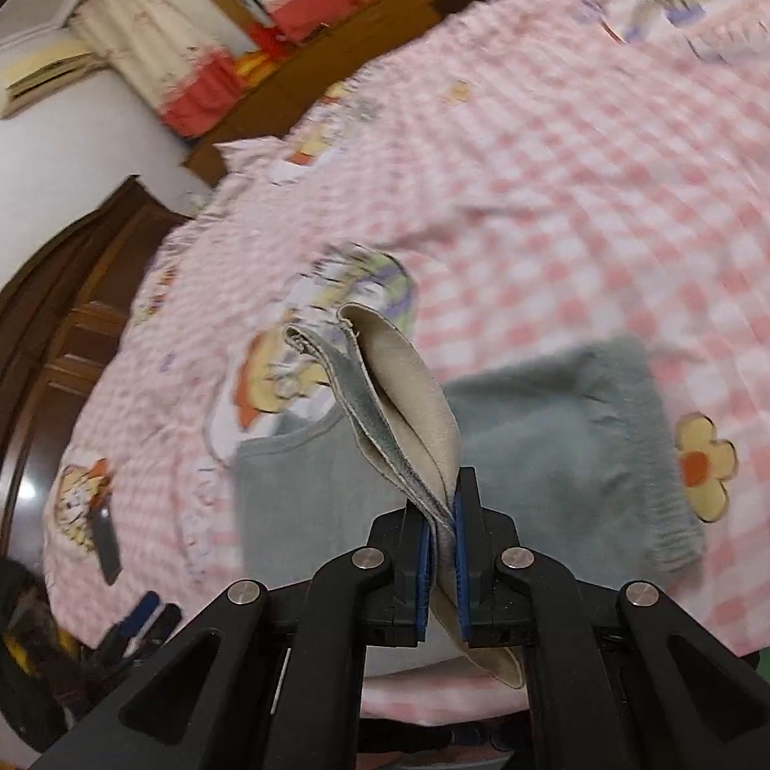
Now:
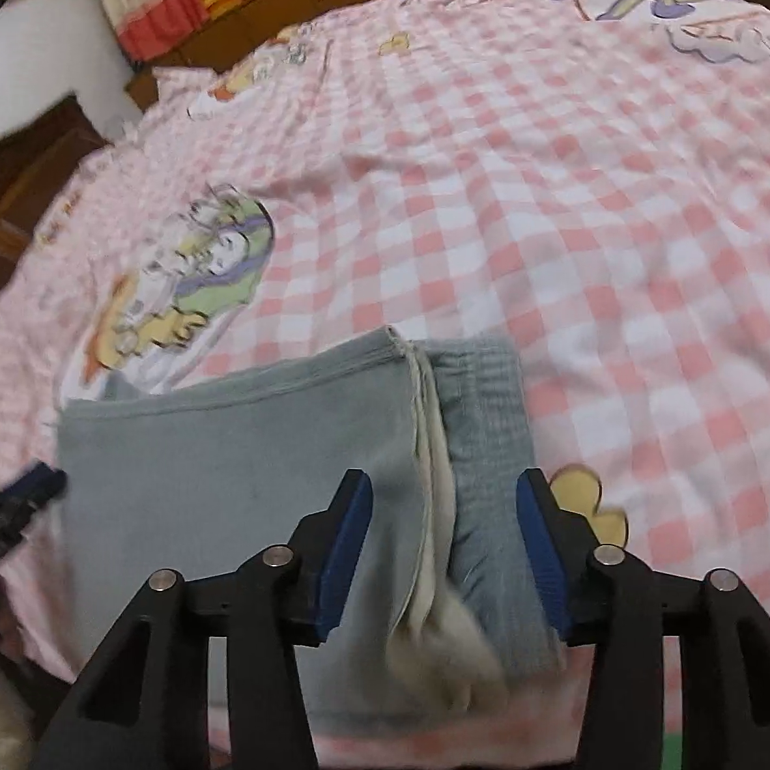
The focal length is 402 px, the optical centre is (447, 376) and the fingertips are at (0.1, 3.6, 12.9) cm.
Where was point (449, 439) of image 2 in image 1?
[606, 408]
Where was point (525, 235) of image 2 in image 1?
[627, 256]
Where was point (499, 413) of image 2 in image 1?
[642, 384]
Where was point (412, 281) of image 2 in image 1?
[550, 304]
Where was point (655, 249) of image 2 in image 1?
[722, 249]
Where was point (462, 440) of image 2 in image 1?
[615, 407]
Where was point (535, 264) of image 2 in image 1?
[639, 277]
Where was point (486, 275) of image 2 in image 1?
[606, 292]
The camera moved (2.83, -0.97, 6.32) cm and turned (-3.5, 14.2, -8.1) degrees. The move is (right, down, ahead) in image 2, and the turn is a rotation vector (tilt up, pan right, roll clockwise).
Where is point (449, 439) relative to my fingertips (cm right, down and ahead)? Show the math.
Match in image 1: (606, 408)
Lens distortion: too large to triangulate
Estimated depth ~ 13.9 cm
Right of the camera = (x - centre x) * depth / focal length = (449 - 447) * 13.9 / 402 = 0.1 cm
Down from the camera = (y - centre y) * depth / focal length = (439 - 376) * 13.9 / 402 = 2.2 cm
From the fingertips = (right, down, depth) - fingertips = (0.1, 2.2, 13.9) - (0.1, 3.6, 12.9) = (0.0, -1.4, 1.0) cm
Is that point where the fingertips would close? maybe
